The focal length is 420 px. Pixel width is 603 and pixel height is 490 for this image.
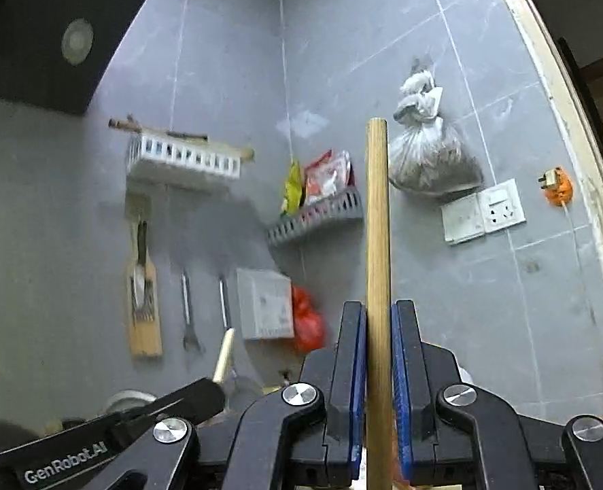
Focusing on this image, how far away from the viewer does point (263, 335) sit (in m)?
0.932

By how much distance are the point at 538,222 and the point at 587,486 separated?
0.727 metres

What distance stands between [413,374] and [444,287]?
0.770m

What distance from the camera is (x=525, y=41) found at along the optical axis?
2.248 feet

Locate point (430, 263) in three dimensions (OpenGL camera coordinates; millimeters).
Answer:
(265, -40, -838)

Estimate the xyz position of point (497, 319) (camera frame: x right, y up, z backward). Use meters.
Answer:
(0.360, -0.146, -0.716)

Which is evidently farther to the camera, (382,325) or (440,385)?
(382,325)

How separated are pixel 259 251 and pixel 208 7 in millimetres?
792

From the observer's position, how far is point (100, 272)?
79.6 cm

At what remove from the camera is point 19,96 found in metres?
0.709

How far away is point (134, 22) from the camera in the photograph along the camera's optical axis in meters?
0.970

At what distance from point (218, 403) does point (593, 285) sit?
0.655 meters

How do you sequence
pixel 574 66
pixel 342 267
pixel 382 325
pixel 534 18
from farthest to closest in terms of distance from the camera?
pixel 574 66
pixel 342 267
pixel 534 18
pixel 382 325

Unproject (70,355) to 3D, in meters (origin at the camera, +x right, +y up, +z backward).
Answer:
(-0.456, -0.220, -0.709)

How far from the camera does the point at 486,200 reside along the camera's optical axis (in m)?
0.742

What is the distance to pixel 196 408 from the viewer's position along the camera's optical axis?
183mm

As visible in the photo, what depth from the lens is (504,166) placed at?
72.1 cm

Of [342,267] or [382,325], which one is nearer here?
[382,325]

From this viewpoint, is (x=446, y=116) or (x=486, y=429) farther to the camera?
(x=446, y=116)

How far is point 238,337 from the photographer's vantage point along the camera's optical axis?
96.4 cm

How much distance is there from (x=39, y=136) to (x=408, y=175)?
2.599 feet

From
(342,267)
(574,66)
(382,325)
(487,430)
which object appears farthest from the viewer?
(574,66)
